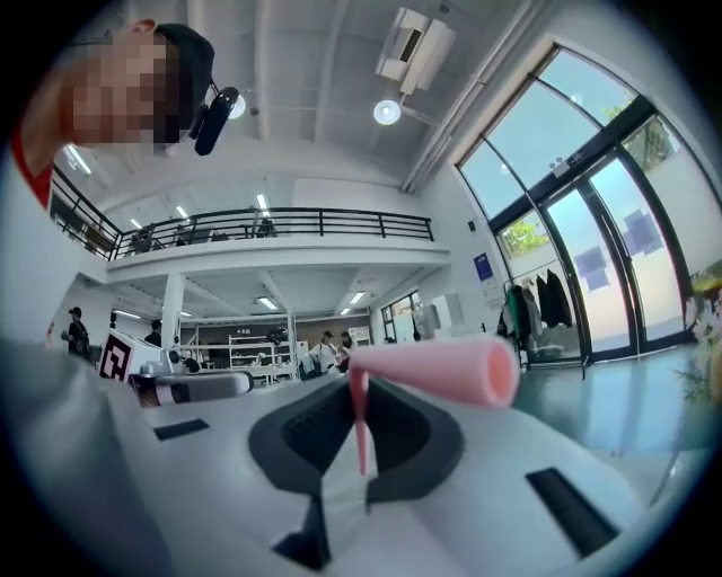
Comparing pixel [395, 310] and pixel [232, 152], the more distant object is pixel [395, 310].
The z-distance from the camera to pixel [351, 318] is 22.0 feet.
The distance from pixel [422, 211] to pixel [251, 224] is 13.5 feet.
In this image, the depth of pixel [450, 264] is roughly 11.7 feet.
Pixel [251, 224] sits 9.7 feet from the camera.
